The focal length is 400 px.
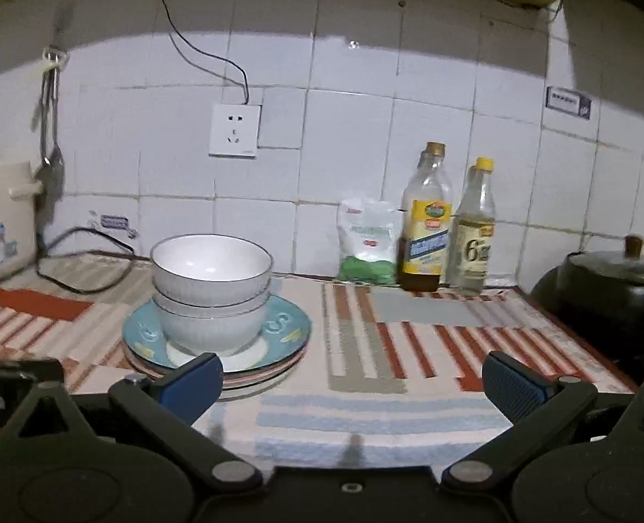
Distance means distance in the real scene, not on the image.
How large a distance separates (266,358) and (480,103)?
0.59 m

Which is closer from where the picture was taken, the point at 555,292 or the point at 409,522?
the point at 409,522

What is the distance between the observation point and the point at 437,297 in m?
0.68

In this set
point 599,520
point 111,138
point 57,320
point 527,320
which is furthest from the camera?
point 111,138

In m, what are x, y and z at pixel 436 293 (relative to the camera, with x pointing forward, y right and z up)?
(0.702, 0.206, -0.057)

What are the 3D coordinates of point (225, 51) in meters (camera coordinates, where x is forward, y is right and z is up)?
(0.635, -0.178, 0.375)

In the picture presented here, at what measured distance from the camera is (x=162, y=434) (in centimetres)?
6.6

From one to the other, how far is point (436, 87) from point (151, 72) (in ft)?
1.73

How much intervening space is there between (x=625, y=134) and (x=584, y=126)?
0.422 ft

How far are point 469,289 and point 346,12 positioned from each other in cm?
55.3

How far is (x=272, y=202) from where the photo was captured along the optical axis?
28.26 inches

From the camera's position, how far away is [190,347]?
1.222 ft

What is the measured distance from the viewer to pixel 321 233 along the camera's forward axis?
2.415ft

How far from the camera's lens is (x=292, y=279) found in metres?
0.71

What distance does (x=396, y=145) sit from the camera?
692 millimetres

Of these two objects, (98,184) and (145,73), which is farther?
(98,184)

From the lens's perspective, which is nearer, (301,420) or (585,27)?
(301,420)

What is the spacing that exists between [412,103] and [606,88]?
1.503 feet

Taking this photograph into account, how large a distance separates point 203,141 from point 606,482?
73.3 centimetres

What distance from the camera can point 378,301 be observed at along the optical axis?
0.64 metres

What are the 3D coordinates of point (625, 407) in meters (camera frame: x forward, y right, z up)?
(0.067, 0.068, -0.033)

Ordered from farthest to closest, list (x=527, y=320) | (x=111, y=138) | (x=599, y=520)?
(x=111, y=138) > (x=527, y=320) > (x=599, y=520)

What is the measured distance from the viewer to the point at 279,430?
12.94 inches
